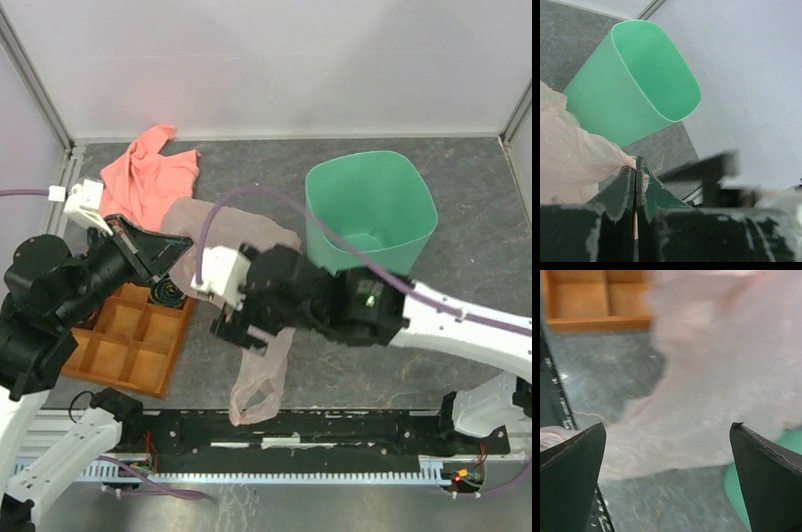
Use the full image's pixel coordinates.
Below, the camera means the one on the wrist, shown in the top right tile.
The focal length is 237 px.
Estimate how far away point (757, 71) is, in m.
0.766
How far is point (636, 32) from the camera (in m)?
0.508
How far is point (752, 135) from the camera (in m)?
0.812
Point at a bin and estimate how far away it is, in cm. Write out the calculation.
Pixel: (622, 103)
Edges: (599, 45), (658, 130)
Apparent size = √((658 − 599)² + (130 − 45)²) = 103 px
Real size ≈ 18.6 cm
Depth = focal length × real size / apparent size = 237 × 18.6 / 103 = 42.8 cm
